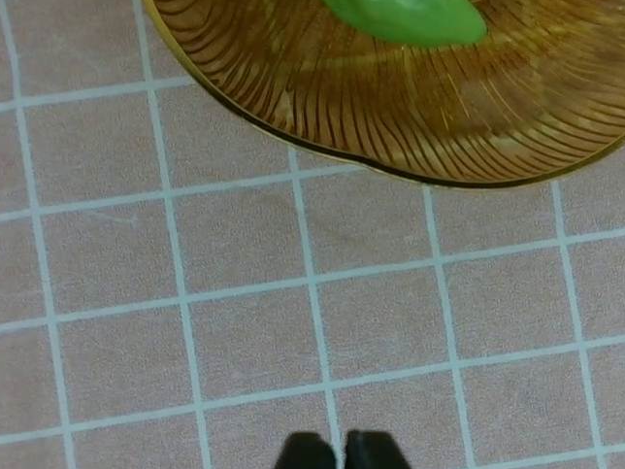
[INFO] range to the spot at 45,50 (centimetres): 32.6
[INFO] depth to the spot at 89,56 (centimetres): 32.6
[INFO] line length the spot at 45,50 to the spot at 387,291 (centimetres): 15.3
[INFO] the spot at 467,419 depth (from camera) (centimetres): 32.0
